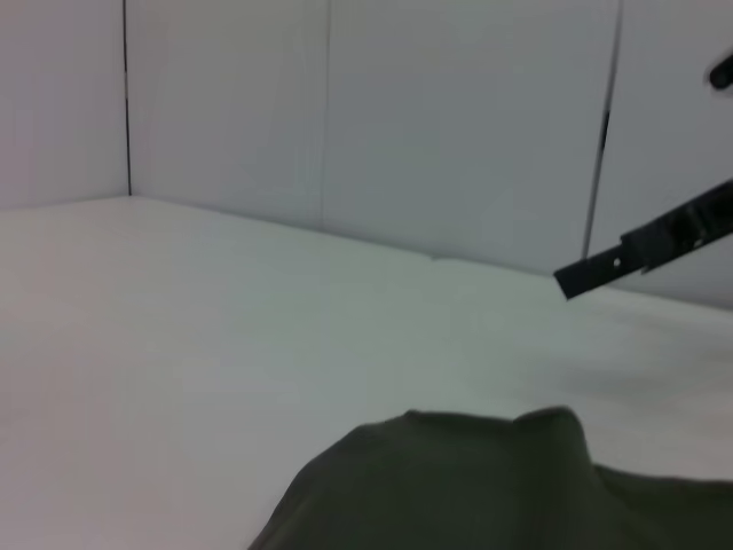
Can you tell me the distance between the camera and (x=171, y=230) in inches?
35.64

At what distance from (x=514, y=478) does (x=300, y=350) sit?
214 mm

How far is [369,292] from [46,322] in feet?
0.965

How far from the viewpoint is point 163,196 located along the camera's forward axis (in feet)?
3.580

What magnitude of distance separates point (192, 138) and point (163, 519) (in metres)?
0.787

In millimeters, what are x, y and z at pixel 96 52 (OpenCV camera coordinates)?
(-378, -328, 1018)

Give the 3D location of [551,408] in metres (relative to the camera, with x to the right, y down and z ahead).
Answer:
(0.120, 0.080, 0.435)

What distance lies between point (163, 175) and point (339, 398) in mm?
724

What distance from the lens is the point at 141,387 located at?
45.9 centimetres

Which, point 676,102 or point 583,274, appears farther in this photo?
point 676,102

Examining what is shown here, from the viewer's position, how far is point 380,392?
1.549 feet

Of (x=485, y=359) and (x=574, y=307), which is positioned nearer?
(x=485, y=359)

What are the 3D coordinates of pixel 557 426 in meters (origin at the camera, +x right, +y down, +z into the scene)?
(0.117, 0.088, 0.415)

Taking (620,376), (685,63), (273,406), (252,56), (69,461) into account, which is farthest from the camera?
(252,56)

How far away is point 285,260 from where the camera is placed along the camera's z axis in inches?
31.32

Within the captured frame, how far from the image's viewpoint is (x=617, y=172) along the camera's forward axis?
2.410 feet

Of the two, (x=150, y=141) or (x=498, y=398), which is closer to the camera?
(x=498, y=398)

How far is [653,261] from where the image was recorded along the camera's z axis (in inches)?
16.34

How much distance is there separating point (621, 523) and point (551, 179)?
49.4 centimetres

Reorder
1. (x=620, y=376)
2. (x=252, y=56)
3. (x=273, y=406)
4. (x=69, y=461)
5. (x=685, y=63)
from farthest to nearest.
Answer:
(x=252, y=56), (x=685, y=63), (x=620, y=376), (x=273, y=406), (x=69, y=461)

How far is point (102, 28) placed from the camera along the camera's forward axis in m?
1.016

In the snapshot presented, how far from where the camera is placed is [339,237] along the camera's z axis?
933 millimetres

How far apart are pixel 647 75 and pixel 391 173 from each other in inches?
12.29
